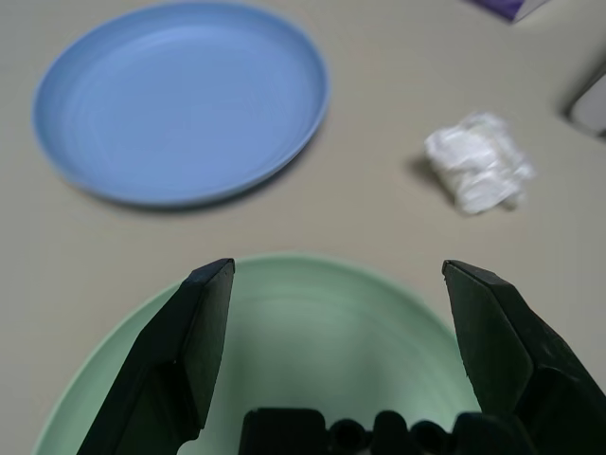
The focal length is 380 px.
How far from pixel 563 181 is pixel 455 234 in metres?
0.087

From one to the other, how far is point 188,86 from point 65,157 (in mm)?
98

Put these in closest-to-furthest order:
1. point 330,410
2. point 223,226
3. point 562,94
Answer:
1. point 330,410
2. point 223,226
3. point 562,94

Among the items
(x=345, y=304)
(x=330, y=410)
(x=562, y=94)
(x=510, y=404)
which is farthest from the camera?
(x=562, y=94)

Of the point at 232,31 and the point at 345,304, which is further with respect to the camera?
the point at 232,31

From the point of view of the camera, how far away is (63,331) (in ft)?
0.604

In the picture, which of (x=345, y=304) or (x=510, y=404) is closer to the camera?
(x=510, y=404)

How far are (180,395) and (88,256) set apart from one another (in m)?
0.159

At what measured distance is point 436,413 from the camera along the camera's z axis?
0.167m

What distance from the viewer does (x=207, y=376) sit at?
92 millimetres

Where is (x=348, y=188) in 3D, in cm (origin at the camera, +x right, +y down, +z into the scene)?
(2.8, -2.5, 23.1)

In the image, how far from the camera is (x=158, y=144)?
241 millimetres

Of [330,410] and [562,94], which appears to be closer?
[330,410]

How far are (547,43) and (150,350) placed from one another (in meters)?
0.374

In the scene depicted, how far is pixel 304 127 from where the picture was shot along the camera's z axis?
0.240 meters

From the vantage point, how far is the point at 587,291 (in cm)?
19.7

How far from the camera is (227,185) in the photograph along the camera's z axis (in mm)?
212

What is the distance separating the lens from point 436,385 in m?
0.173

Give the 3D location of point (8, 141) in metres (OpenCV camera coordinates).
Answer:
(-0.199, -0.058, 0.247)

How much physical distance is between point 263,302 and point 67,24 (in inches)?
11.88

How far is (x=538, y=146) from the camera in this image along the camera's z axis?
0.815ft

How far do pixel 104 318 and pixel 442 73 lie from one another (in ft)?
0.933

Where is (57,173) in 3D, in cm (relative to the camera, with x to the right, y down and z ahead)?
(-15.7, -3.4, 23.4)
